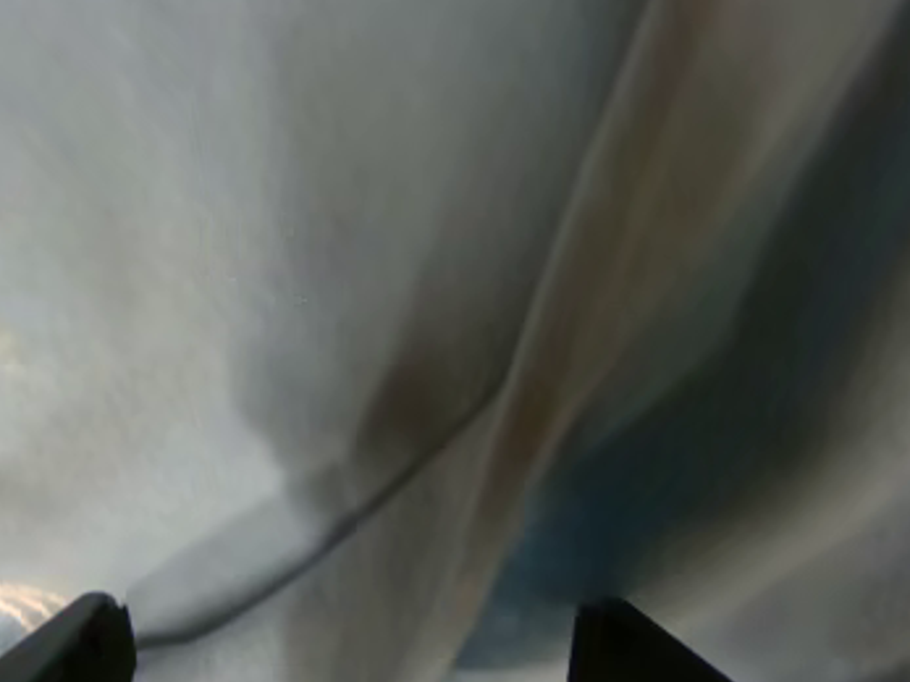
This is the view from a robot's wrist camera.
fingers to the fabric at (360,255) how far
Roughly 1.8 inches.
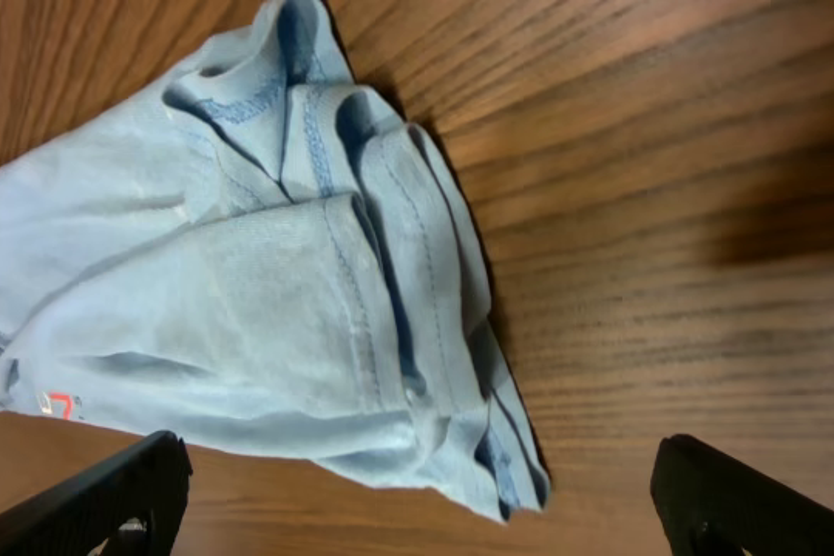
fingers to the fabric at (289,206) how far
Roughly 3.8 inches.
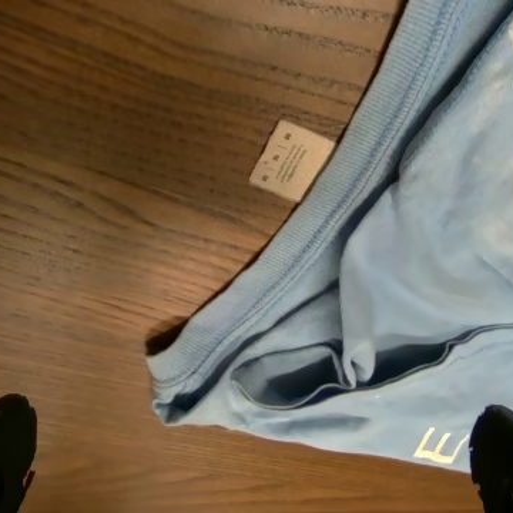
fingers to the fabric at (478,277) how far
Roughly 5.6 inches.
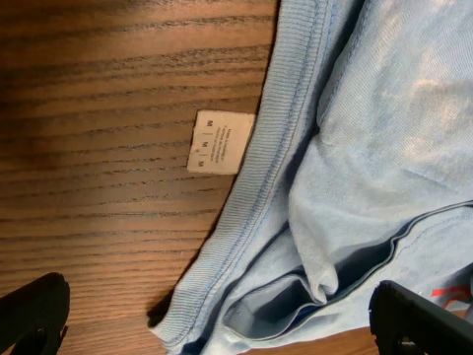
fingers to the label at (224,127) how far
Roughly 2.4 inches.
